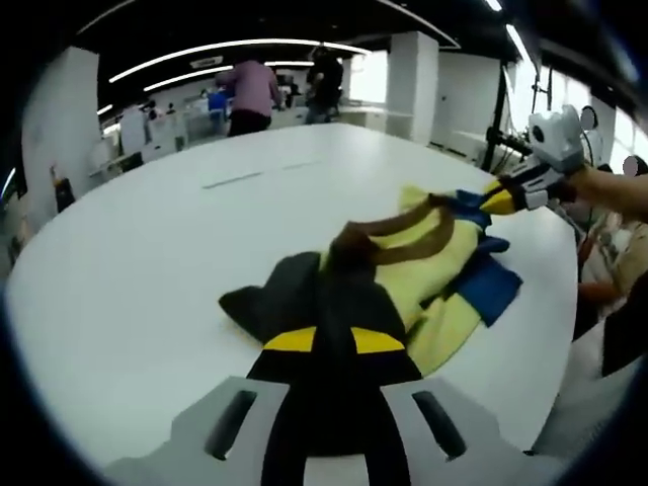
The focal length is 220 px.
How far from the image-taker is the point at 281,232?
0.816ft

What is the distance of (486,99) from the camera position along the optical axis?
2866 mm

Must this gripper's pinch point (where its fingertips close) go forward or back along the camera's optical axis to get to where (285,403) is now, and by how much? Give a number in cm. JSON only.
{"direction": "back", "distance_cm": 7.4}

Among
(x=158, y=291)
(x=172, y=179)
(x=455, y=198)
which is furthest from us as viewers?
(x=172, y=179)

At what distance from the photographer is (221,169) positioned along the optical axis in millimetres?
445

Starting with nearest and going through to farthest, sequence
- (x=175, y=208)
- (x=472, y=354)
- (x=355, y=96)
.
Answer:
(x=472, y=354)
(x=175, y=208)
(x=355, y=96)

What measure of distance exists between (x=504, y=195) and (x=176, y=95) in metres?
7.073

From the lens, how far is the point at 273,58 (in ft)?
13.616

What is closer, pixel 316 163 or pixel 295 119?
pixel 316 163

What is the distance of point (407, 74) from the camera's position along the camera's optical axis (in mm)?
3222

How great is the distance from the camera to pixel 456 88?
329.8 cm

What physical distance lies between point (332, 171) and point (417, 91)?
4.306 metres

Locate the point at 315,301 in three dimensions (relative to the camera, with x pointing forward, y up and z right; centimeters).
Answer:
(13.2, -4.0, -1.1)

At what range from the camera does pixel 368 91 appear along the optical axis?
435.3 centimetres

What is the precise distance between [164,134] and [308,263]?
2.385 m

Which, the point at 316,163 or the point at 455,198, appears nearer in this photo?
the point at 455,198

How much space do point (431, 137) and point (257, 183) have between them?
17.188 feet

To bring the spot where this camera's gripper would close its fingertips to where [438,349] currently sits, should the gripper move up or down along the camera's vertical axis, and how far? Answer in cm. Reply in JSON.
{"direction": "down", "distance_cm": 3.3}

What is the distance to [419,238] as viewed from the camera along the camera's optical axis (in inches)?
7.57

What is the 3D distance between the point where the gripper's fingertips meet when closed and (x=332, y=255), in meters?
0.057

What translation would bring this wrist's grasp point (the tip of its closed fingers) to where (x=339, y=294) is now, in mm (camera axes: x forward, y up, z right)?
(15, 13, 7)

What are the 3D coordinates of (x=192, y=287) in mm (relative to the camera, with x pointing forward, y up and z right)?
(174, -48, -137)

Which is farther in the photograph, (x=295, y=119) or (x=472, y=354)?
(x=295, y=119)

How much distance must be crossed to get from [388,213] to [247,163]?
366mm

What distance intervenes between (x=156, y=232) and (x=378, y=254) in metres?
0.312

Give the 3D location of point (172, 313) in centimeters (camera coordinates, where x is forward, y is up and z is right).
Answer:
(14.7, -6.9, -14.7)

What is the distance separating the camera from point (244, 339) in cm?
13.9
